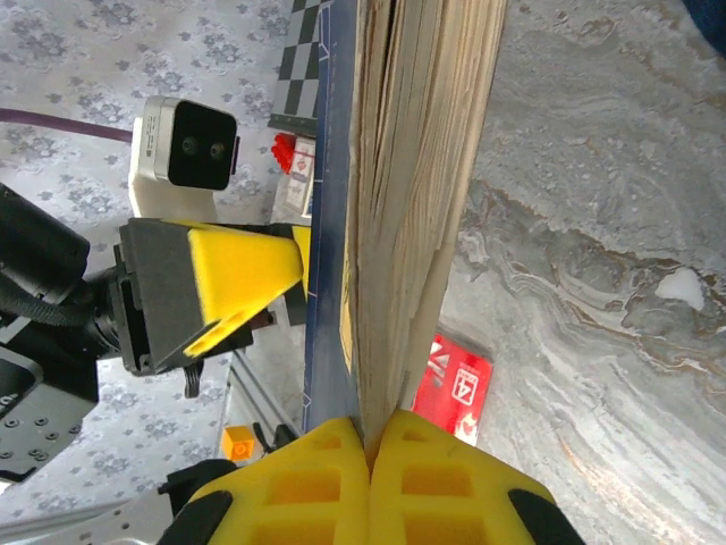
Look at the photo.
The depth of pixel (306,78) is 49cm.
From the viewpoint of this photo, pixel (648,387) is 23cm away.
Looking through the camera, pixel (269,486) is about 7cm away.
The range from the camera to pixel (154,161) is 22cm.
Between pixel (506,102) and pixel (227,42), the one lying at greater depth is pixel (227,42).
